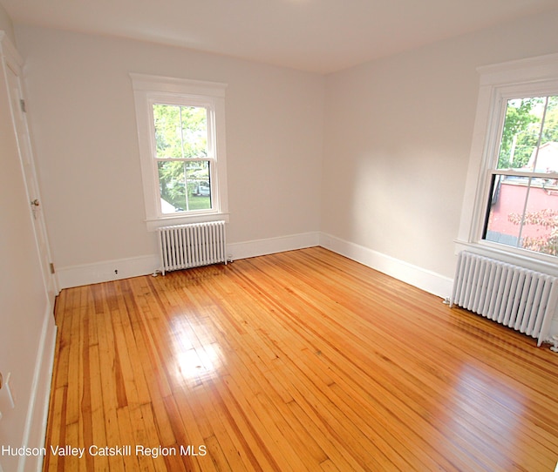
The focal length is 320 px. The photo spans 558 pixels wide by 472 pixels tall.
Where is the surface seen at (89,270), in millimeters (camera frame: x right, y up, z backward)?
(-2289, -416, -3852)

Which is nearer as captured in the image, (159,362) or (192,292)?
(159,362)

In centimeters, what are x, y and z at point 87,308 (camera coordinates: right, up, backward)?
(-199, -76, -332)

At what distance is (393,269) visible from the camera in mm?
4219

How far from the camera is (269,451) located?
5.77 ft

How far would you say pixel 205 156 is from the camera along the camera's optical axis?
14.2 ft

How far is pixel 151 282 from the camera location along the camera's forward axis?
3982 mm

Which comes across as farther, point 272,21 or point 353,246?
point 353,246

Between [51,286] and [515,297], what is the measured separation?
4571 mm

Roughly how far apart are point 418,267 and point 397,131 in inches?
66.5

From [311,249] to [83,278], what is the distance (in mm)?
3325

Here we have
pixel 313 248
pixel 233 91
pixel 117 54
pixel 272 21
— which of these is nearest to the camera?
pixel 272 21

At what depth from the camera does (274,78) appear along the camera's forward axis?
4555 millimetres

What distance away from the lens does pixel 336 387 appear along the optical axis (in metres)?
2.24

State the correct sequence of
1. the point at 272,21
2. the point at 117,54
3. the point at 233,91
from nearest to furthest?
the point at 272,21 < the point at 117,54 < the point at 233,91

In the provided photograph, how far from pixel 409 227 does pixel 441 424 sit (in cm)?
245

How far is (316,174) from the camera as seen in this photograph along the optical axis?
5.31m

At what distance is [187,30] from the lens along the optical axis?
319 centimetres

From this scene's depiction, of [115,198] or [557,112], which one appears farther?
[115,198]

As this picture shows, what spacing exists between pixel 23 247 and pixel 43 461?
1357 mm

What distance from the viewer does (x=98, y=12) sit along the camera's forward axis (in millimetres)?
2807

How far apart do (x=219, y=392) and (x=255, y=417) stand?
13.5 inches

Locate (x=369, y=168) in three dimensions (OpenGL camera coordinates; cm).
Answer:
(125, 94, -443)
